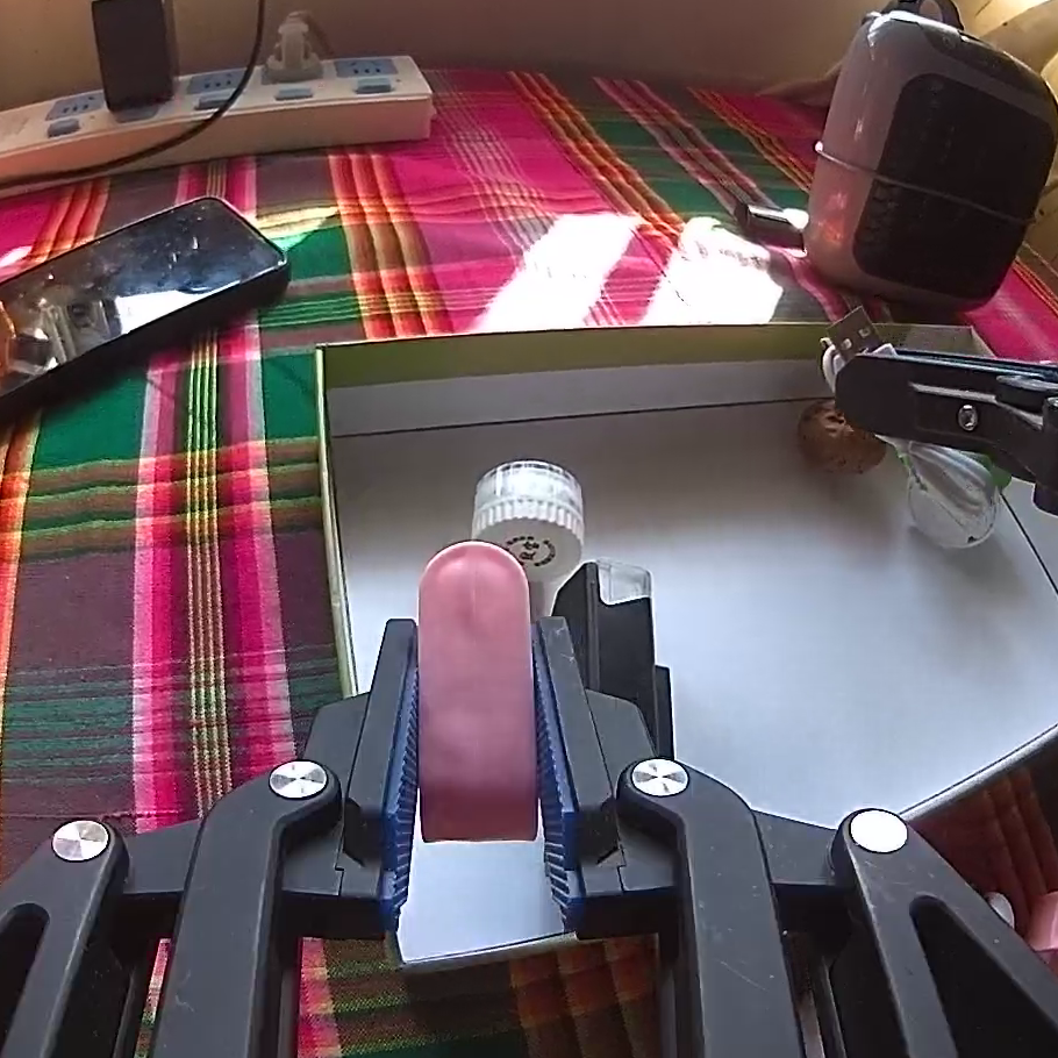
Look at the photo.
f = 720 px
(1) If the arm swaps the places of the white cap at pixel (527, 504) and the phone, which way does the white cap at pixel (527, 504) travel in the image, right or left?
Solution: left
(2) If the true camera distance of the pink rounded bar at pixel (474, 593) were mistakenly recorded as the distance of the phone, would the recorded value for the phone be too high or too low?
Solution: too low
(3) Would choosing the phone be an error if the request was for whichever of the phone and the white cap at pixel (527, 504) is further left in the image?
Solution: no
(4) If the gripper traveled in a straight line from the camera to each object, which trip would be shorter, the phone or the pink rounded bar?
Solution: the pink rounded bar
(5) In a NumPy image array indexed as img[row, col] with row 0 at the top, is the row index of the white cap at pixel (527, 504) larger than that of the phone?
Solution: yes
